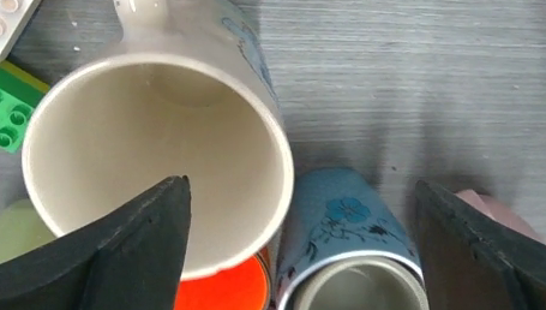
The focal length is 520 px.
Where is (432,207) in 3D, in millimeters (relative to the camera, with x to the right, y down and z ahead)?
(37, 12, 118)

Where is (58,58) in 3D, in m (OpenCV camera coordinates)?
(-0.123, -0.056, 0.305)

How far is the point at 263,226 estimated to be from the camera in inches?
7.90

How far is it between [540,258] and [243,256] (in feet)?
0.442

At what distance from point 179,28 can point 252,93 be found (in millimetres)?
41

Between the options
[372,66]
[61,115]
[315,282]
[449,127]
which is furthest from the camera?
[449,127]

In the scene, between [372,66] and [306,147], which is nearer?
[372,66]

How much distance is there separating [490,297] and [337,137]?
259 mm

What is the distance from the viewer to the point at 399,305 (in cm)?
27.6

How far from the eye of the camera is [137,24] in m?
0.179

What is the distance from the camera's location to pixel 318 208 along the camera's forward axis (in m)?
0.295

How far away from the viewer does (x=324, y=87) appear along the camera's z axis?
1.053 feet

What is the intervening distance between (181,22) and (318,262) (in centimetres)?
12.9

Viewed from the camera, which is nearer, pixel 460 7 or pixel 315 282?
pixel 315 282

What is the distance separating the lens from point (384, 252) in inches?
9.98

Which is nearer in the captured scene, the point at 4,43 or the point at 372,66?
the point at 4,43

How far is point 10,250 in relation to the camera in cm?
29.8

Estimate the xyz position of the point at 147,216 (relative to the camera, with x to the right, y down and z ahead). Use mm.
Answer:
(-26, 13, 110)

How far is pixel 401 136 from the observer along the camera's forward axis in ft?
1.119

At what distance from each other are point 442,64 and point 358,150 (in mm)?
78

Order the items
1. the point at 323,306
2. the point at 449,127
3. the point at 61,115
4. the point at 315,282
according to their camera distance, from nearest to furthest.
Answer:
the point at 61,115 → the point at 315,282 → the point at 323,306 → the point at 449,127

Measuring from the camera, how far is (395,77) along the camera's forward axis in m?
0.320

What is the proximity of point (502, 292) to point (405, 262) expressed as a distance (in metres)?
0.185
